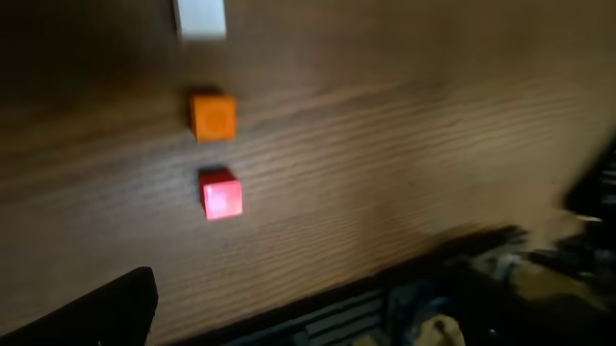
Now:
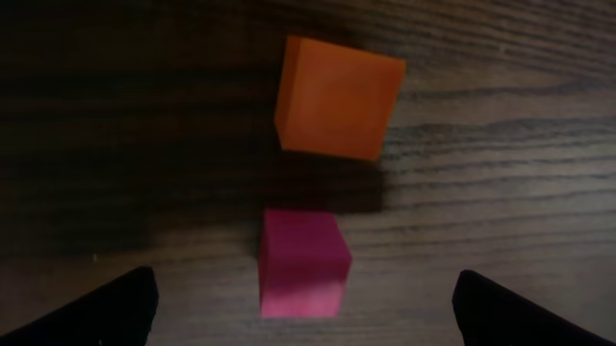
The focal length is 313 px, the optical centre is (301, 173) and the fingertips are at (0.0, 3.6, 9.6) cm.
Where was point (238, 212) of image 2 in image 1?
[185, 173]
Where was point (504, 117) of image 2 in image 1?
[297, 109]
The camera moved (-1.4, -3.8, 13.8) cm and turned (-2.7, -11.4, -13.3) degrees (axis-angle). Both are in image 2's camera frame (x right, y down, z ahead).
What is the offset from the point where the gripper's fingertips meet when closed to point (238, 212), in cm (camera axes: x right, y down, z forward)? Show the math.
In image 1: (185, 173)
Lens distortion: small
Corrected for the turn = (185, 173) rotated by (2.7, 11.4, 13.3) degrees = (256, 140)
Disparity in y = 140 − 212 = -72 px
Pixels from centre = 140 − 173 = -33 px
Depth = (focal length × move down − pixels from centre × move ahead) / disparity = (313 × (-3.8) − (-33) × 13.8) / (-72) = (-1189.4 − (-455.4)) / (-72) = -734 / (-72) = 10.2 cm
Right of the camera = (x − centre x) × depth / focal length = (238 − 301) × 10.2 / 313 = -2.1 cm
Down from the camera = (y − centre y) × depth / focal length = (212 − 173) × 10.2 / 313 = 1.3 cm
Offset = (right, down, depth) − fingertips = (-2.1, 1.3, 10.2) − (0.0, 3.6, 9.6) = (-2.1, -2.3, 0.6) cm
Is that point where the fingertips would close? no
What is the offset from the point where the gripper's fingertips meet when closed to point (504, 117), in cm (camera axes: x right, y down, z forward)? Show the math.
In image 1: (297, 109)
Lens distortion: small
Corrected for the turn = (297, 109) rotated by (2.7, 11.4, 13.3) degrees = (377, 100)
Disparity in x = 377 − 504 = -127 px
Pixels from centre = 377 − 301 = 76 px
Depth = (focal length × move right − pixels from centre × move ahead) / disparity = (313 × (-1.4) − 76 × 13.8) / (-127) = (-438.2 − 1048.8) / (-127) = -1487 / (-127) = 11.7 cm
Right of the camera = (x − centre x) × depth / focal length = (504 − 301) × 11.7 / 313 = 7.6 cm
Down from the camera = (y − centre y) × depth / focal length = (117 − 173) × 11.7 / 313 = -2.1 cm
Offset = (right, down, depth) − fingertips = (7.6, -2.1, 11.7) − (0.0, 3.6, 9.6) = (7.6, -5.7, 2.1) cm
Is that point where the fingertips would close? no
